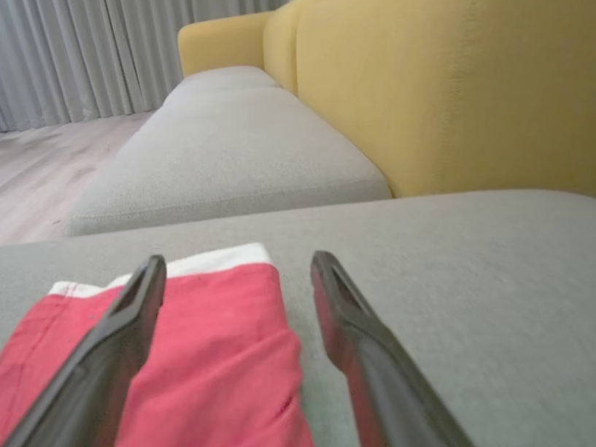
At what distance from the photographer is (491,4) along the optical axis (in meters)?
0.473

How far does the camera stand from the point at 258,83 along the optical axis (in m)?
1.609

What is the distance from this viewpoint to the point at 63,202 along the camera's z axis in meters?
1.478

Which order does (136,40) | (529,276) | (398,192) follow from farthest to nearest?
(136,40) → (398,192) → (529,276)

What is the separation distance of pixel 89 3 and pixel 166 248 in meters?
3.669

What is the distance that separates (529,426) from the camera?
0.186 m

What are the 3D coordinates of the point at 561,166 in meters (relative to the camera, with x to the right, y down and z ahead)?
(0.370, -0.080, 0.575)

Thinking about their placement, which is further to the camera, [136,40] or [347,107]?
[136,40]

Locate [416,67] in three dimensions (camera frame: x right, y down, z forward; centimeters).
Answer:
(16.8, -22.6, 56.5)

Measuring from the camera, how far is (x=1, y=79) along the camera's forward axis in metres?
2.982

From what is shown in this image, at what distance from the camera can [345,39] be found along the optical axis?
34.04 inches

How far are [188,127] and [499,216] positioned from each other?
27.96 inches

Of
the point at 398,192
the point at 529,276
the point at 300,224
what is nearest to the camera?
the point at 529,276

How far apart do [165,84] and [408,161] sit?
11.023 ft

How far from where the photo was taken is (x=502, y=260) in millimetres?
310

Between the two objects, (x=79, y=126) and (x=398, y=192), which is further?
(x=79, y=126)

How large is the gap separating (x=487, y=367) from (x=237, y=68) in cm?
241.8

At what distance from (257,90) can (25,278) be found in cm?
121.8

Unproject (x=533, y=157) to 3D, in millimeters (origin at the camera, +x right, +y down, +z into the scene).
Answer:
(323, -92, 560)

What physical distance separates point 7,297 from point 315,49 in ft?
3.683

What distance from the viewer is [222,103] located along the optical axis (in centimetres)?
112.4

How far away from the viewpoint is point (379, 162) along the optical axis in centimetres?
70.1
